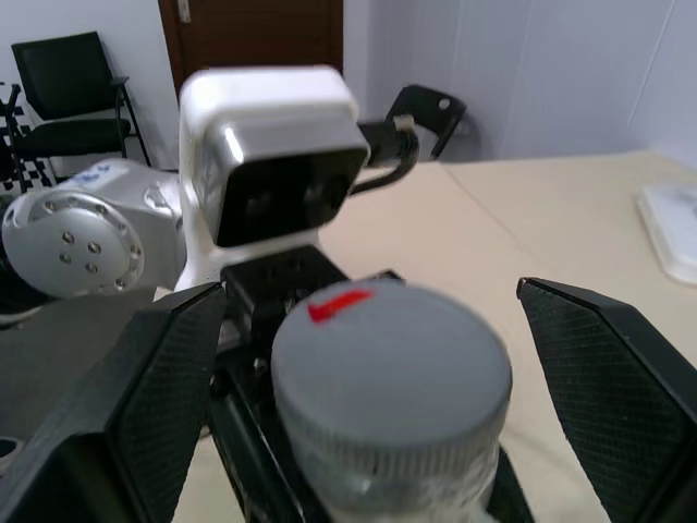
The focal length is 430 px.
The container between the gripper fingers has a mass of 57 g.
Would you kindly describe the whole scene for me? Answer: A clear container with a grey lid bearing a red mark sits between two black gripper fingers. Behind it are white and silver robot arm parts and a pale tabletop. Dark chairs, a brown door and light walls can be seen in the background.
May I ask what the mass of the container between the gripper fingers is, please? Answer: 57 g
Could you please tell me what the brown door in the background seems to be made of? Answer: Dark wood
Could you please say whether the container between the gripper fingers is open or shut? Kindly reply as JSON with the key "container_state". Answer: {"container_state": "shut"}
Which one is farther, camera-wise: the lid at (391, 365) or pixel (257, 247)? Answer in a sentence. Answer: Checking the lid at (391, 365) against pixel (257, 247), the farther from the camera turns out to be pixel (257, 247).
